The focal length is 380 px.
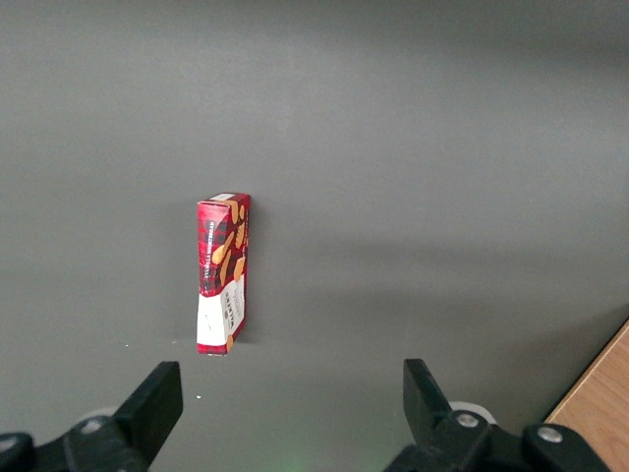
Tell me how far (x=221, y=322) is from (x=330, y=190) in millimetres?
226

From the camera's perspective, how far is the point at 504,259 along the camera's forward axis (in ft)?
1.803

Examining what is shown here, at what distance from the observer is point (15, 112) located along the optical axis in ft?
1.652

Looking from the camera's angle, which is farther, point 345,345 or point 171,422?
point 345,345

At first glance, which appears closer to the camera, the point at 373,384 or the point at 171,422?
the point at 171,422

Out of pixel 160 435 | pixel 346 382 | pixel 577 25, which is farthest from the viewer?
pixel 346 382

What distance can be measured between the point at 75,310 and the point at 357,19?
57.2 cm

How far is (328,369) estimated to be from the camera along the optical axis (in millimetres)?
600

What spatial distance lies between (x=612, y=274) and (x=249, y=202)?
0.538 m

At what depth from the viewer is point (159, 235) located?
54.2cm

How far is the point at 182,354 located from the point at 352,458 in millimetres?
338

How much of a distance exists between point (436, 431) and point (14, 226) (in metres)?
0.645

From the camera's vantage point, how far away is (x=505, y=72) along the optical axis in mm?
486

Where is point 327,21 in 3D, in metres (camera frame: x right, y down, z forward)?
(0.013, -0.274, 0.473)

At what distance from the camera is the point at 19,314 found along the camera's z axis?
0.575m

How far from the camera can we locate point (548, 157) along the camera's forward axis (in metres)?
0.514

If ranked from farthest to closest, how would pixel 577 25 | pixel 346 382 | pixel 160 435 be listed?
1. pixel 346 382
2. pixel 577 25
3. pixel 160 435

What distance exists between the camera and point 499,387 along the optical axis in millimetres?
609

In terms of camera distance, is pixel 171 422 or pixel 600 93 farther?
pixel 600 93

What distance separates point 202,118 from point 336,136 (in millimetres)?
179

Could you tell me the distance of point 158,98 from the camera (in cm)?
49.8

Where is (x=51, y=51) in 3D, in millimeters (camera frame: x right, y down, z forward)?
(-339, -242, 485)

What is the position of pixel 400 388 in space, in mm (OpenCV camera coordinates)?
(144, 255, 656)
